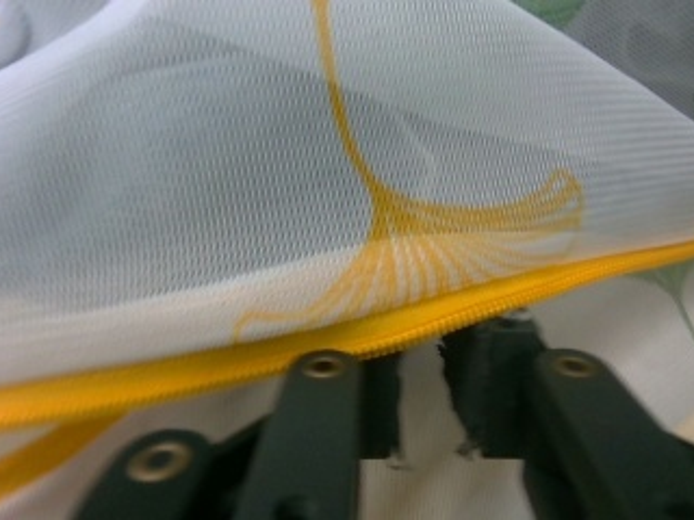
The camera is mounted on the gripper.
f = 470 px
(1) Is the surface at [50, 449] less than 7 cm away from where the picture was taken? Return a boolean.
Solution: False
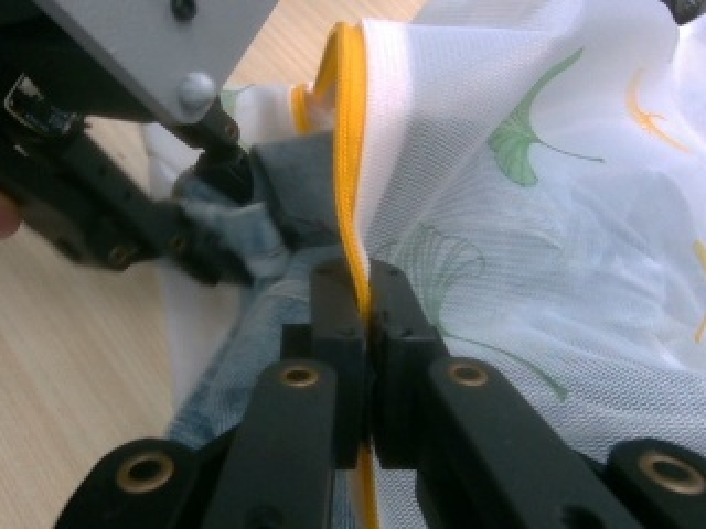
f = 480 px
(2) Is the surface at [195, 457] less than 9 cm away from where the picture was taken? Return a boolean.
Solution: True
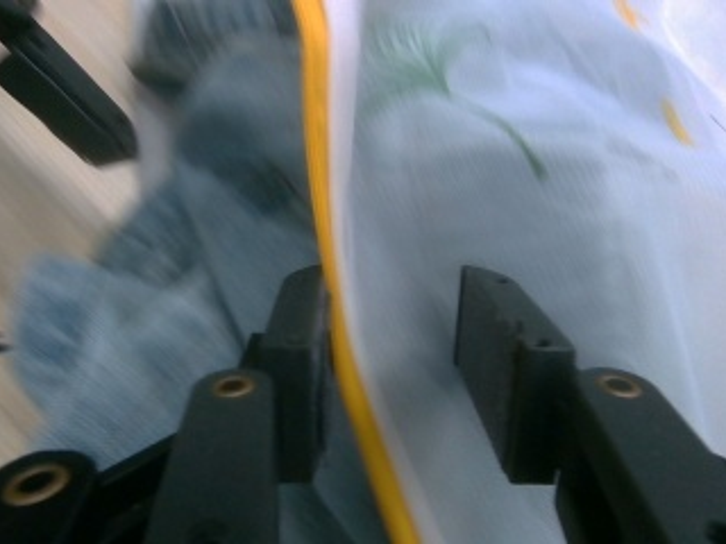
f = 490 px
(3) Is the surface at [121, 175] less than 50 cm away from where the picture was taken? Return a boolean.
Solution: True
